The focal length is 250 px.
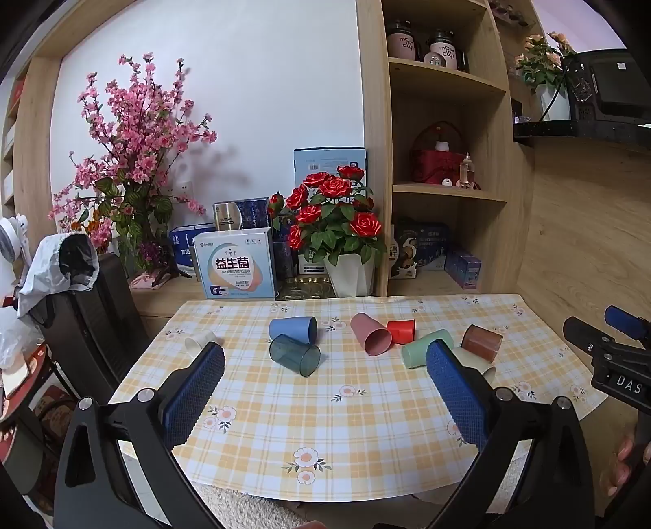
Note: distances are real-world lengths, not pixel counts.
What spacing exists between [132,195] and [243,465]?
3.347ft

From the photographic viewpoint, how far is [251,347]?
1.933 ft

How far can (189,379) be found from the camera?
79mm

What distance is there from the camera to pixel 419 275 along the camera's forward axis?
3.294 feet

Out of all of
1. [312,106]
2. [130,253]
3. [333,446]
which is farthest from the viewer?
[130,253]

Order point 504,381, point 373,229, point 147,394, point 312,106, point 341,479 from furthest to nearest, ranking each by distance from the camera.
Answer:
point 312,106 > point 373,229 > point 504,381 > point 341,479 > point 147,394

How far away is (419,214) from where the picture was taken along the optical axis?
1.02 metres

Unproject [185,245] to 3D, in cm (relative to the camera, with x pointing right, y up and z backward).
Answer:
(-62.4, 11.2, -100.4)

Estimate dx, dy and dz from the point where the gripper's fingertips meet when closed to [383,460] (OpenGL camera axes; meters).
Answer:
(0.096, -0.270, -0.178)

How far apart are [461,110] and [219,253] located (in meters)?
1.13

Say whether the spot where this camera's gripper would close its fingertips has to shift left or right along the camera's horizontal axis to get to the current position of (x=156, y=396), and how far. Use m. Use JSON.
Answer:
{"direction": "left", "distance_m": 0.058}

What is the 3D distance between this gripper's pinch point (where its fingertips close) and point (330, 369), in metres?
0.43

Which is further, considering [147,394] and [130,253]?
[130,253]

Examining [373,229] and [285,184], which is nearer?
[373,229]

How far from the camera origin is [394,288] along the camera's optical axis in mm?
907

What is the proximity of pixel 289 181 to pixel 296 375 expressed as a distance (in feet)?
2.56

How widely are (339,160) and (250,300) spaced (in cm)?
61.5

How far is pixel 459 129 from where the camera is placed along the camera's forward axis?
2.753 feet

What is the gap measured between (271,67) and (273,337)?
41.28 inches

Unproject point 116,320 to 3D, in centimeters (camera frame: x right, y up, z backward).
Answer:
(-72.2, -17.5, -63.5)

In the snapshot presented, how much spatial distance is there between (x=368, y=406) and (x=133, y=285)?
3.838 ft

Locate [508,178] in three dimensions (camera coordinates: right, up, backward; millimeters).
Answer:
(600, 300, -607)

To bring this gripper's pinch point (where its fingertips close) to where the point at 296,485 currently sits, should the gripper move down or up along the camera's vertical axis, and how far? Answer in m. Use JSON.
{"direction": "down", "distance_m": 0.289}

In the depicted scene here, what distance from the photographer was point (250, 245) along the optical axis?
799mm

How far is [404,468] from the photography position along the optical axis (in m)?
0.29

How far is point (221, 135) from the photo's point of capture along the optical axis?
0.91m
